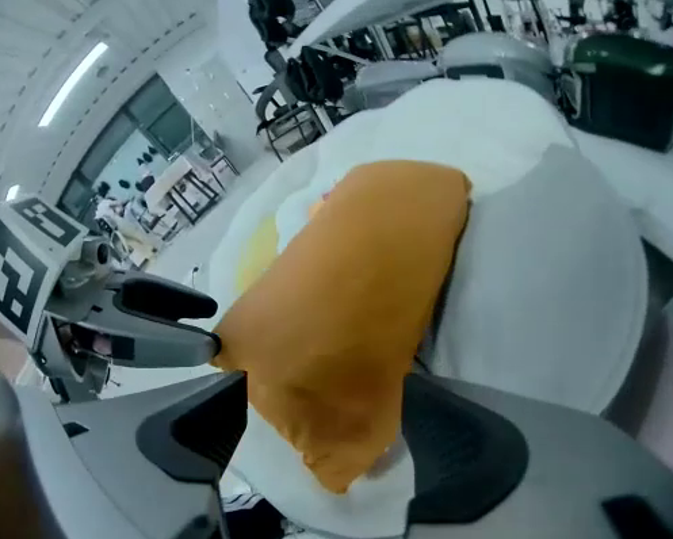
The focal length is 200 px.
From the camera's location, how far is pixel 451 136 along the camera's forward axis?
11.91 inches

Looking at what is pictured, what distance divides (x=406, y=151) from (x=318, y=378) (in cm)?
46.1

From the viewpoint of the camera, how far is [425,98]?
369 millimetres

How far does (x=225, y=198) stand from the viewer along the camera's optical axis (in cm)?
229.6

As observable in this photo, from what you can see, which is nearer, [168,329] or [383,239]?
[168,329]

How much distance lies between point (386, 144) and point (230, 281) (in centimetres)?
53.6

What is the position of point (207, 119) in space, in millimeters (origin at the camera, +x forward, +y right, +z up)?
(2467, -1991, 2395)

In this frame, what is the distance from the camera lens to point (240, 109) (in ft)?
8.45

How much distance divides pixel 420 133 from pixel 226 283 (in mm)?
588

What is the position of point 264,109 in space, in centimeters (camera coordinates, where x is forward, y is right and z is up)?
(116.7, -48.3, 112.5)

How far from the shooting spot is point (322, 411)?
0.12 meters

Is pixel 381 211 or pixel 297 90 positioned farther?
pixel 297 90

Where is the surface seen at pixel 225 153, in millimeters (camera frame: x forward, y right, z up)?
(2835, -1795, 1922)

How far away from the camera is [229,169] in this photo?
2.98m

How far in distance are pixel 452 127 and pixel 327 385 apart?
0.43 meters

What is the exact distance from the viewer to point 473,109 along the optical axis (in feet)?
0.88

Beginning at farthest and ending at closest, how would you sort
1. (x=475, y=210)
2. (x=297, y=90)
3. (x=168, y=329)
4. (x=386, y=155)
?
1. (x=297, y=90)
2. (x=386, y=155)
3. (x=475, y=210)
4. (x=168, y=329)

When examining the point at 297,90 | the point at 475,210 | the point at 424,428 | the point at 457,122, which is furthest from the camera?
the point at 297,90

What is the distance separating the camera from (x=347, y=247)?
0.16m

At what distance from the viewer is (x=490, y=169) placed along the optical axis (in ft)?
0.75

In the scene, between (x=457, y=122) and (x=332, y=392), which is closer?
(x=332, y=392)

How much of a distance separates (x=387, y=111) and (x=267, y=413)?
66.9cm

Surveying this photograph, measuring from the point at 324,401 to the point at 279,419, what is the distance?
0.03 metres
